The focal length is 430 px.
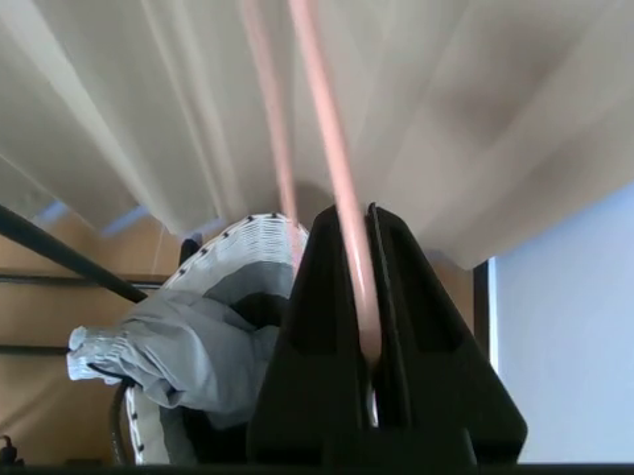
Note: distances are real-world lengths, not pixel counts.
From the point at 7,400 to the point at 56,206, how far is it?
42.4 cm

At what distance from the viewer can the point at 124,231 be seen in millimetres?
1004

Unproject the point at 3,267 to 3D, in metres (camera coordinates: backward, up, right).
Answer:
(-0.959, -0.066, -0.693)

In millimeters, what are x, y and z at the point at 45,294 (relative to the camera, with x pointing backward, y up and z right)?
(-954, -126, -596)

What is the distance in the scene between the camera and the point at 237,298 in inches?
31.48

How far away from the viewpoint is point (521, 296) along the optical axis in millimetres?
882

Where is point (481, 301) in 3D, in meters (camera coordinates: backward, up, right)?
(-0.999, -0.149, 0.385)

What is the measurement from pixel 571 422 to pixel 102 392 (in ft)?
3.008

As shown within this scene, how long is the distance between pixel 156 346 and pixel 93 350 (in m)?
0.071

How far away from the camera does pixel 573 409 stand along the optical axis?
728 millimetres

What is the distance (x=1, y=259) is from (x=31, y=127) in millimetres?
448

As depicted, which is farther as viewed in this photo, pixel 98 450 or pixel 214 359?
pixel 98 450

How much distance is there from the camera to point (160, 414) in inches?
22.08

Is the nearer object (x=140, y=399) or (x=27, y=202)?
(x=140, y=399)

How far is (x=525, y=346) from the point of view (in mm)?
865

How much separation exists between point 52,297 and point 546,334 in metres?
1.028

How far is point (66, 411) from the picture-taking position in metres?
0.904

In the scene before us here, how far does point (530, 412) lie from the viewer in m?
0.838

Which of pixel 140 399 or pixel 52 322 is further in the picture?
pixel 52 322

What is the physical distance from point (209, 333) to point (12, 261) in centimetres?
63.0

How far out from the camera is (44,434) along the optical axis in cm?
88.9
